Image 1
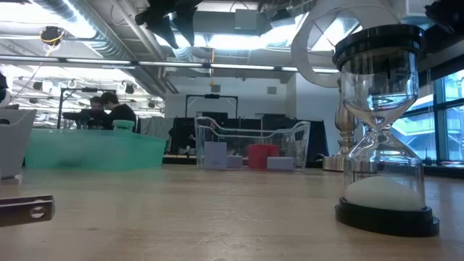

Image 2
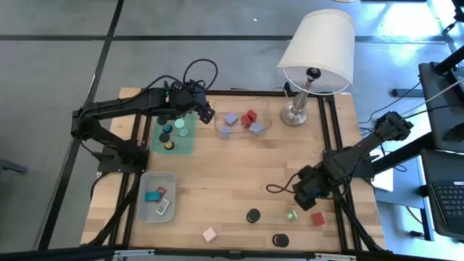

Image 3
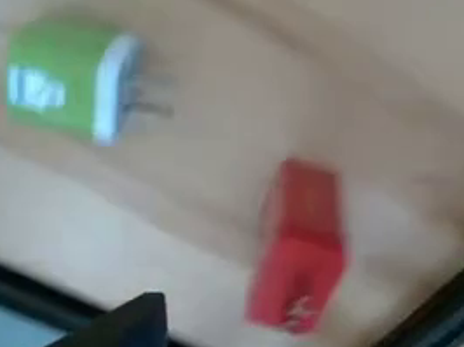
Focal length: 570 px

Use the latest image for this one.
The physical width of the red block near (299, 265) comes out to thirty-one millimetres.
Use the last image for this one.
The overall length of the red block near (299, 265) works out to seventy millimetres.
